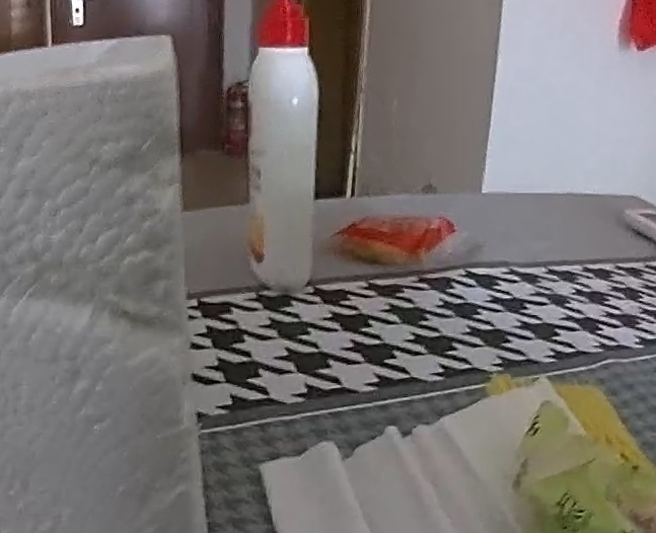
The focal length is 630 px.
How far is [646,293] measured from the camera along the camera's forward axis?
0.423 m

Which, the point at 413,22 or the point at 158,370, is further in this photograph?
the point at 413,22

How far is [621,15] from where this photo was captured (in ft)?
4.580

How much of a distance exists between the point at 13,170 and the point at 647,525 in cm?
19.2

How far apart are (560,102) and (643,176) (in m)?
0.392

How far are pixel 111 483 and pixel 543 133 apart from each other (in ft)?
4.984

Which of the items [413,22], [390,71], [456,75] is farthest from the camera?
[390,71]

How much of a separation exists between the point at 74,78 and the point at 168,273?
1.62 inches

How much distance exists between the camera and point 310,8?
2.642 metres

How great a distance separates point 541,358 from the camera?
0.329 m

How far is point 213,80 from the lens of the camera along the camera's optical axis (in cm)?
370.7

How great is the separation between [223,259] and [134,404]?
31.4 centimetres

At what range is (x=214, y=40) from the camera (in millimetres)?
3611

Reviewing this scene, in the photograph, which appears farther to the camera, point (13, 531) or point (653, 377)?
point (653, 377)

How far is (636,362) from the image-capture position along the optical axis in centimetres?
33.0

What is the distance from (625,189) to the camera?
1.621 meters

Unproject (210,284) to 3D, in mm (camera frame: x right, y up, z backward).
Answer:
(-74, -10, -392)

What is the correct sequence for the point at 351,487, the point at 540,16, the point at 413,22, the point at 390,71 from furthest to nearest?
the point at 390,71, the point at 413,22, the point at 540,16, the point at 351,487

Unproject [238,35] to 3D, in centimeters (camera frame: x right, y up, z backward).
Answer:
(-52.9, 143.8, -364.4)

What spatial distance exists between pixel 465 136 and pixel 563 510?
1.454 m

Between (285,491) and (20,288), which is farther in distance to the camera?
(285,491)

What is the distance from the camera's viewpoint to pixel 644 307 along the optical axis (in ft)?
1.314

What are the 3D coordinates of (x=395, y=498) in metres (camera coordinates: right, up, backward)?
(0.025, -0.083, -0.213)
